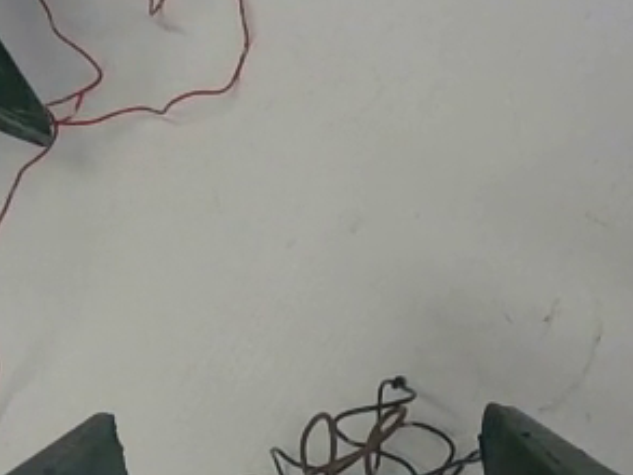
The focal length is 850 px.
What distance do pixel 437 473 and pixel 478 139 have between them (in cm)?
11.8

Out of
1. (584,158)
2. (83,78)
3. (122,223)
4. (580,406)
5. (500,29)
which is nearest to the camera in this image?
(580,406)

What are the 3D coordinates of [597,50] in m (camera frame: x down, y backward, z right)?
(-0.064, -0.300, 0.097)

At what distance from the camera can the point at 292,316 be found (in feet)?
0.997

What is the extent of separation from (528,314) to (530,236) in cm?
2.7

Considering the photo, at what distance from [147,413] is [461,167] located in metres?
0.146

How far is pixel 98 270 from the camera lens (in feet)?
1.117

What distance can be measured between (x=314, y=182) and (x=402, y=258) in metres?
0.047

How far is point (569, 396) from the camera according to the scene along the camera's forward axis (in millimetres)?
261

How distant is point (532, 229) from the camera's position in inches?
11.21

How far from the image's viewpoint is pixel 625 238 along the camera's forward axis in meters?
0.273

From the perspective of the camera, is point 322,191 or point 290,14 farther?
point 290,14

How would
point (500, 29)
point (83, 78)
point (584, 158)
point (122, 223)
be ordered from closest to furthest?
1. point (584, 158)
2. point (500, 29)
3. point (122, 223)
4. point (83, 78)

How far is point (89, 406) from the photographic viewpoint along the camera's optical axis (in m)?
0.320

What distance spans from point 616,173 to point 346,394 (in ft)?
0.380

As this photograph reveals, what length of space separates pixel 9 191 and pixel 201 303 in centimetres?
11.5

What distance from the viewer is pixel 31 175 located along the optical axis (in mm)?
370

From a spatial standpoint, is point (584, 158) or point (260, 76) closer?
point (584, 158)

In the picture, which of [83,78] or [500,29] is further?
[83,78]

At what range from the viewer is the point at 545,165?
0.956ft

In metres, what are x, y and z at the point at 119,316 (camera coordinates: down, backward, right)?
(0.031, -0.329, -0.077)

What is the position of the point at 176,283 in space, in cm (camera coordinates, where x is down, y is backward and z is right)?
(1.8, -32.6, -5.4)

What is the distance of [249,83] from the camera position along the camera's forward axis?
0.346 metres
